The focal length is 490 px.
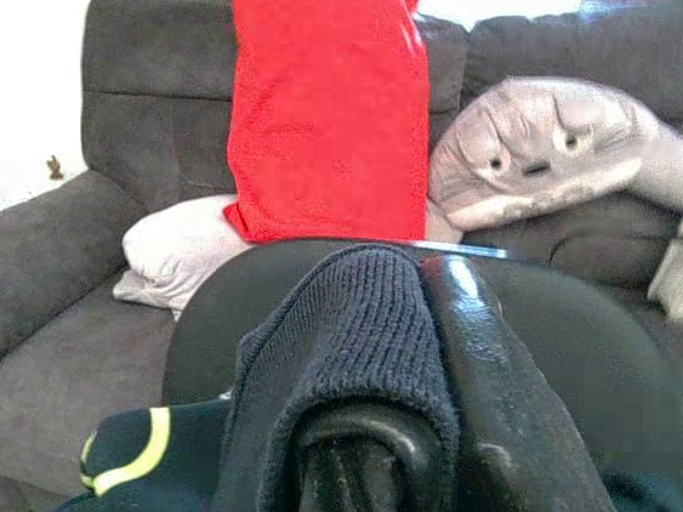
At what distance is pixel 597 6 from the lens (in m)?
0.976

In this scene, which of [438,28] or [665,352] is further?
[438,28]

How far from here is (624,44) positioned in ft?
2.975

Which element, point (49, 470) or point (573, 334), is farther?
point (49, 470)

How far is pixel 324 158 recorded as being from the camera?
0.868 meters

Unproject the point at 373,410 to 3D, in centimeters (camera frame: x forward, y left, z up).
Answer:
(5.8, -0.4, -1.8)

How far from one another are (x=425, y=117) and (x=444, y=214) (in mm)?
183

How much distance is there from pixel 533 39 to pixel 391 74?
0.977 ft

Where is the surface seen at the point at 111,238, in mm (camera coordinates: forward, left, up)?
(976, 457, 35)

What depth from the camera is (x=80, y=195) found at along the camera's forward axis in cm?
101.1

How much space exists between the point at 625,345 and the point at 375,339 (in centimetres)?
38.9

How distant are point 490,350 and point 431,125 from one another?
0.957 meters

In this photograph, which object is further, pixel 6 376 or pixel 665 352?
pixel 6 376

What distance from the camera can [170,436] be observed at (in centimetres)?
19.2

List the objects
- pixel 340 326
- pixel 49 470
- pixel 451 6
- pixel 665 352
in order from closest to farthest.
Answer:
1. pixel 340 326
2. pixel 665 352
3. pixel 49 470
4. pixel 451 6

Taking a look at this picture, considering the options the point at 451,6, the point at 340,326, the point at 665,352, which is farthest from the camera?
the point at 451,6

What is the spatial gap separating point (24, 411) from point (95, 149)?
0.615m

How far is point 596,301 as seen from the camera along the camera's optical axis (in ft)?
1.287

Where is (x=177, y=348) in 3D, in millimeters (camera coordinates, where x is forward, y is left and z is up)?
(460, 152, -86)

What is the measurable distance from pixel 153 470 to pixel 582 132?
80.7 centimetres

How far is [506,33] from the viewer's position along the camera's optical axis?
0.976 metres

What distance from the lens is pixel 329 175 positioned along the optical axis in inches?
33.86

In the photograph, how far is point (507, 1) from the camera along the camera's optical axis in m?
1.135
